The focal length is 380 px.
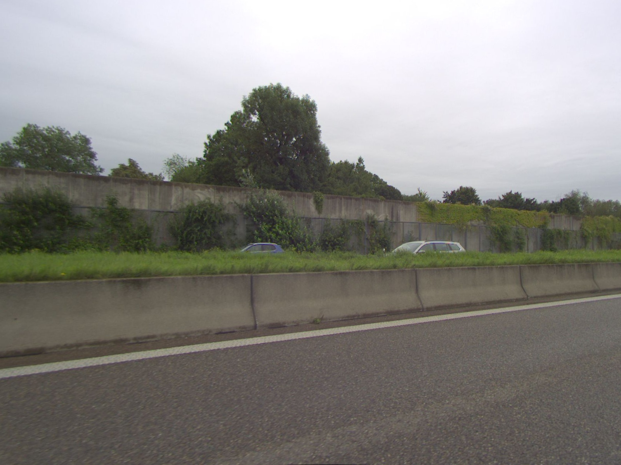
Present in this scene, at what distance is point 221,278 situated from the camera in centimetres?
596

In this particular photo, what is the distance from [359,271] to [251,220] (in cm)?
2670

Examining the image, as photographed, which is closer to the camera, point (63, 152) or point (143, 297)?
point (143, 297)

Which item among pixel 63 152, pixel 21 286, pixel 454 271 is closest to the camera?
pixel 21 286

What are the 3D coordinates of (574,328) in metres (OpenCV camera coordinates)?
(4.34, 1.52, 6.06)

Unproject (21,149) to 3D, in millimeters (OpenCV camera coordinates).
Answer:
(-43983, -12129, 60708)

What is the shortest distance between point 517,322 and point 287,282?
3950mm

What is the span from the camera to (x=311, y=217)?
36393 mm

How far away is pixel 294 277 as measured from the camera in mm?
6496

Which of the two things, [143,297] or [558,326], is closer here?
[143,297]

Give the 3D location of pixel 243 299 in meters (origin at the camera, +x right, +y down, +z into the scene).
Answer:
(-1.05, 1.02, 6.05)

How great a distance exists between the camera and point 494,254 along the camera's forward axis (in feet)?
37.4

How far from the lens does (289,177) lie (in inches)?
1513

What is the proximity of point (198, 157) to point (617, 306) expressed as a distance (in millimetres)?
43456

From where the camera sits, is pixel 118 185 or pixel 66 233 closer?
pixel 66 233

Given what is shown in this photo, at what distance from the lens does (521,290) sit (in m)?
9.26

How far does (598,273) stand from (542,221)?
49415 millimetres

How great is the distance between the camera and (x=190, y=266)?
5.99m

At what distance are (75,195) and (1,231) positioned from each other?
4.68 metres

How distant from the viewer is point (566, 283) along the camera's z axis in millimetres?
10241

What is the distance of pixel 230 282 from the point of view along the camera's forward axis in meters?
5.94

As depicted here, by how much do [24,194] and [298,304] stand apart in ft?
88.8

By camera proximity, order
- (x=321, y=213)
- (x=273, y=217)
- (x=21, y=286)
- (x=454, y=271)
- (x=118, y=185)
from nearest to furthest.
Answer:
(x=21, y=286) → (x=454, y=271) → (x=118, y=185) → (x=273, y=217) → (x=321, y=213)
